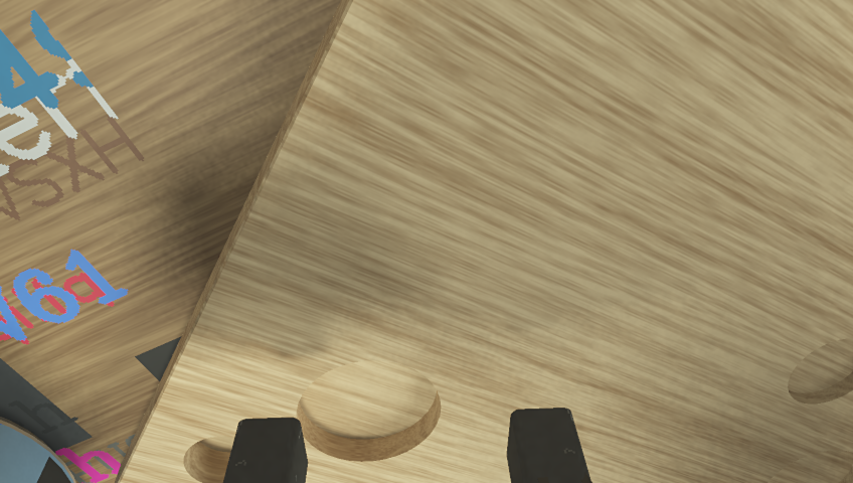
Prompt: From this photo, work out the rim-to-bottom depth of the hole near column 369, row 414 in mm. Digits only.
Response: 7

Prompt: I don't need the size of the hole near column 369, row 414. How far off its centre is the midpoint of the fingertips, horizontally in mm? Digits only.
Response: 23

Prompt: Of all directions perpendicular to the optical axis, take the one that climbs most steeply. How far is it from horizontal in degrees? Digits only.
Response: 33

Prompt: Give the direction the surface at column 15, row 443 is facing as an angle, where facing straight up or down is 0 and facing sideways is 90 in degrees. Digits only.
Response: 90

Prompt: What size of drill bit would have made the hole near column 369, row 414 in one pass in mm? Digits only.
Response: 35

